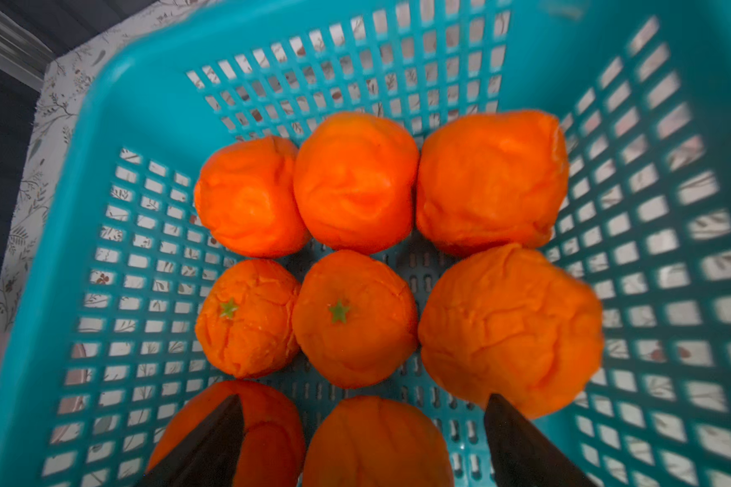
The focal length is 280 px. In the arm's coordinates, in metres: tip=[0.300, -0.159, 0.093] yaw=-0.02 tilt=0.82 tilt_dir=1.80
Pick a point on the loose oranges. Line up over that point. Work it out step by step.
Loose oranges: at (353, 181)
Spot straight below the gripper: (383, 391)
Offset right in the image ≈ -0.006 m
Offset up in the image ≈ 0.085 m
Image right, in the arm's axes = (cos(yaw), sin(yaw)) = (cos(-0.02), sin(-0.02)) = (1.000, -0.020)
Image up, in the arm's axes = (-sin(yaw), cos(yaw)) = (0.020, 1.000)
Move = offset right × image right + offset up × image up = -0.006 × (1.000, -0.020) + 0.085 × (0.020, 1.000) = (-0.004, 0.085) m
Goal = tip + move = (0.300, -0.159) + (-0.004, 0.085) = (0.296, -0.074) m
Distance to move = √((-0.004)² + 0.085²) = 0.085 m
Lined up already (within 0.02 m)? 0.085 ≥ 0.02, so no
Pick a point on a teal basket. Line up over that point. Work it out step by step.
Teal basket: at (135, 86)
Spot straight below the gripper: (383, 391)
Offset right in the image ≈ -0.112 m
Offset up in the image ≈ 0.136 m
Image right, in the arm's axes = (cos(yaw), sin(yaw)) = (cos(-0.02), sin(-0.02)) = (1.000, -0.020)
Image up, in the arm's axes = (-sin(yaw), cos(yaw)) = (0.020, 1.000)
Move = offset right × image right + offset up × image up = -0.112 × (1.000, -0.020) + 0.136 × (0.020, 1.000) = (-0.109, 0.138) m
Goal = tip + move = (0.300, -0.159) + (-0.109, 0.138) = (0.191, -0.021) m
Distance to move = √((-0.109)² + 0.138²) = 0.176 m
Lined up already (within 0.02 m)? 0.176 ≥ 0.02, so no
